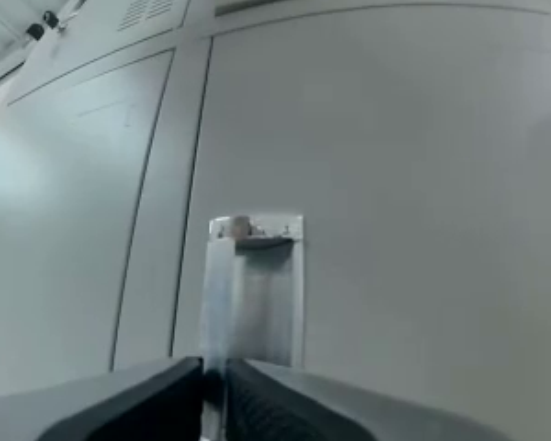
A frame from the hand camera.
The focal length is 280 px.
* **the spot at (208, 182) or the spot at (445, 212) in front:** spot at (445, 212)
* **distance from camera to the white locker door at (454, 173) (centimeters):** 11.5
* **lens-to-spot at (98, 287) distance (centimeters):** 12.4
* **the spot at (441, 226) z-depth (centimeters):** 10.9
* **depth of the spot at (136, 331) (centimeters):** 11.2
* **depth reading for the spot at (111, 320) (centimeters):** 11.6
